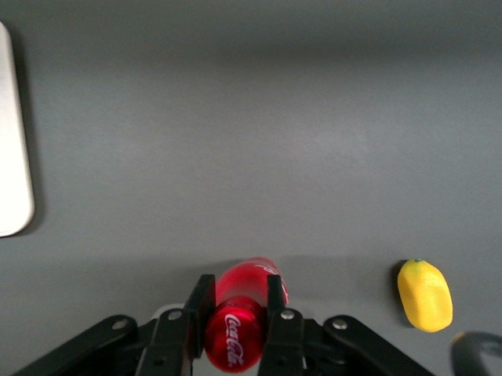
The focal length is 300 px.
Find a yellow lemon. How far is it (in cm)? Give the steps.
Pixel: (424, 291)
Edges: (415, 259), (435, 331)
Span in the image = sqrt((435 - 415)^2 + (331 - 259)^2) = 75 px
True span: about 7.9 cm
Distance = focal length * true span / span in the image = 300 * 7.9 / 75 = 31.6 cm
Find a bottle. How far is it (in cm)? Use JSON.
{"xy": [236, 329], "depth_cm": 12.2}
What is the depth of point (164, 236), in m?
0.36
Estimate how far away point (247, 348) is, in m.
0.12
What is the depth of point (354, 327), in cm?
9.9
